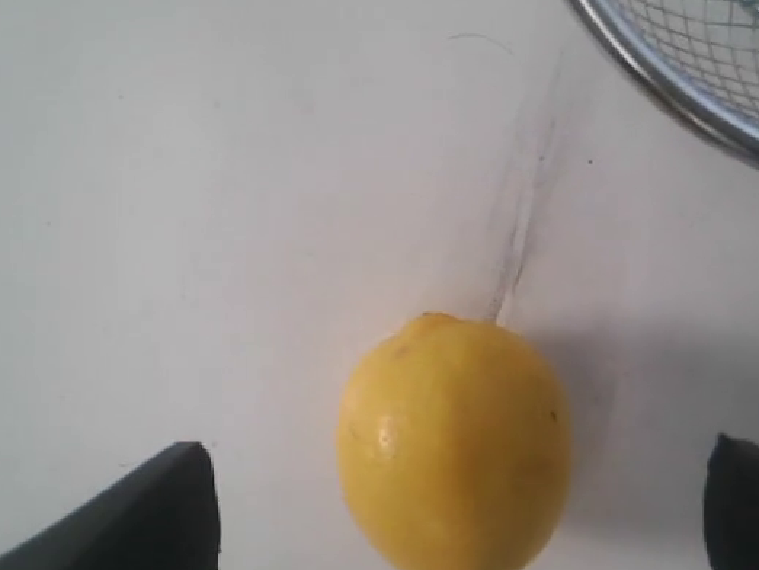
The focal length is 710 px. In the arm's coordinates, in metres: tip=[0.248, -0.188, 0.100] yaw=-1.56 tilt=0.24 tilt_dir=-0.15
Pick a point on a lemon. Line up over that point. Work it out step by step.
Lemon: at (457, 450)
Spot straight below the gripper: (455, 436)
Error right in the image ≈ 0.000 m
Error up in the image ≈ -0.002 m
Image right, in the arm's axes = (cos(yaw), sin(yaw)) = (cos(-1.56), sin(-1.56)) = (0.011, -1.000)
Image up, in the arm's axes = (-sin(yaw), cos(yaw)) = (1.000, 0.011)
Move = error right * image right + error up * image up = 0.000 * (0.011, -1.000) + (-0.002) * (1.000, 0.011) = (-0.002, 0.000) m
Target = tip + move = (0.248, -0.188) + (-0.002, 0.000) = (0.246, -0.188) m
Distance to move = sqrt((-0.002)^2 + 0.000^2) = 0.002 m
Already lined up (within 0.02 m)? 0.002 < 0.02, so yes
